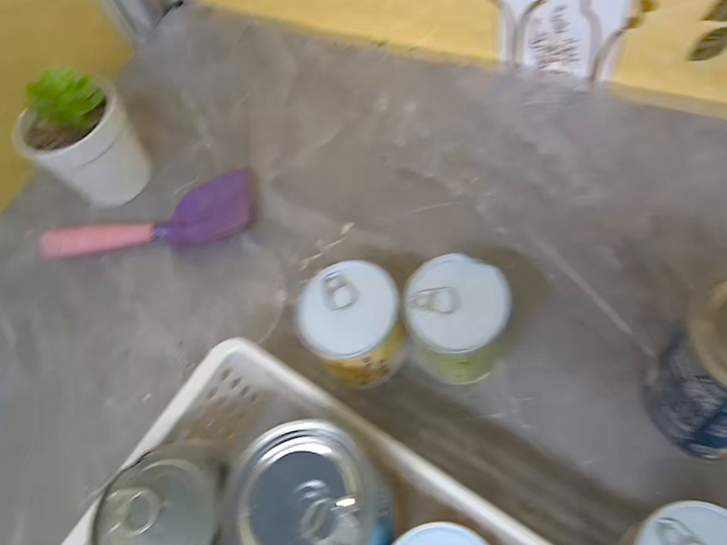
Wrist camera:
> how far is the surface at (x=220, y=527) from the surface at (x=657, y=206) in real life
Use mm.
420
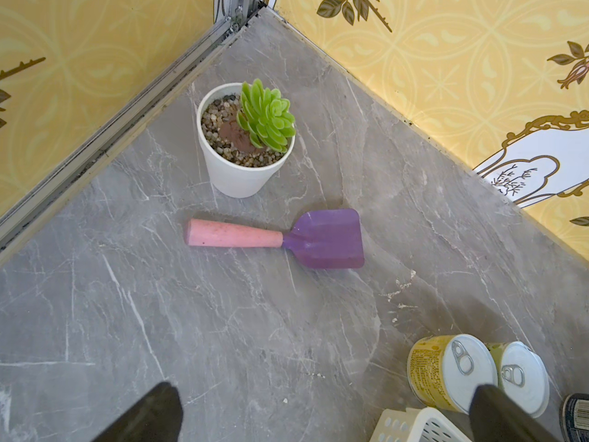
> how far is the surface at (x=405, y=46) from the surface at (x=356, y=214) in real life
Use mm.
258
